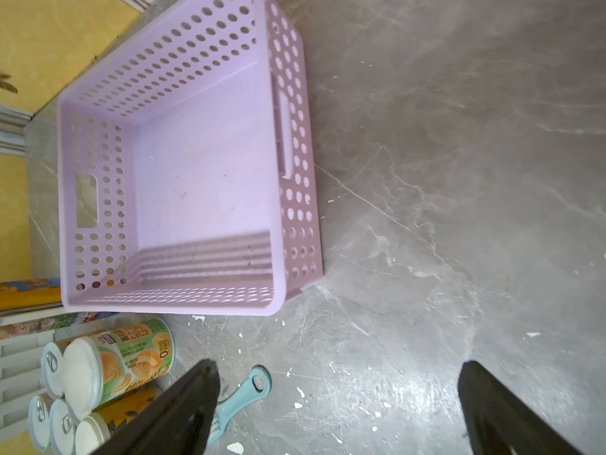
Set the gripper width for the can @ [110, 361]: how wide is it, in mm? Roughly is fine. 73 millimeters
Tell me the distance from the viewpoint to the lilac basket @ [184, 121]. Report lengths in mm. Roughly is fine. 353 millimeters
